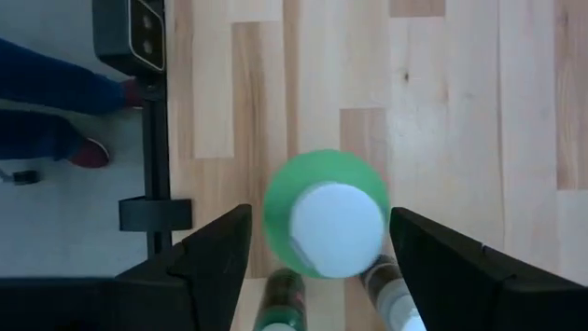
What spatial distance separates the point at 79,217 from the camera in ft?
3.650

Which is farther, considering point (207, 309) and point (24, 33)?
point (24, 33)

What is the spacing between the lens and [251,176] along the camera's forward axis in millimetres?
250

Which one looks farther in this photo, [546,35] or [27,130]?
[27,130]

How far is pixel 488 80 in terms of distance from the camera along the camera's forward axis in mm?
247

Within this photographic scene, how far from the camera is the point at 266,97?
0.249m

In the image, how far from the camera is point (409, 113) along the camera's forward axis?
9.75 inches

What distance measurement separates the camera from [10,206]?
3.667ft

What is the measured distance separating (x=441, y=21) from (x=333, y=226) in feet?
0.780

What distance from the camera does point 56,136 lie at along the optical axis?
95.8cm

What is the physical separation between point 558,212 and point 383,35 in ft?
0.671

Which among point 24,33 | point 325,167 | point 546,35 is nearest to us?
point 325,167

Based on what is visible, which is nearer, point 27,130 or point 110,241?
point 27,130

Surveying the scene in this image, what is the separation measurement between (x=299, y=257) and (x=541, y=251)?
0.853 feet

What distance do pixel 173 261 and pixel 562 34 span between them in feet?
1.082

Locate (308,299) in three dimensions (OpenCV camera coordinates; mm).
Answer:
(12, 111, 250)

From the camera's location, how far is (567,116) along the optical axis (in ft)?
0.806

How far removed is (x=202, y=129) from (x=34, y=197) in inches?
49.16

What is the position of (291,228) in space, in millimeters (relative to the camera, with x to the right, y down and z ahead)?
(-1, 18, 86)

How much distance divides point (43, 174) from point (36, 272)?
36.7cm

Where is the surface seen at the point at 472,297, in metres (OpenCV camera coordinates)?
(0.038, 0.028, 0.064)

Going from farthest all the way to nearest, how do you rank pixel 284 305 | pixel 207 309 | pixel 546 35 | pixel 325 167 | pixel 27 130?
pixel 27 130 > pixel 546 35 > pixel 284 305 > pixel 325 167 > pixel 207 309

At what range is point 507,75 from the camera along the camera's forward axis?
24.6 cm
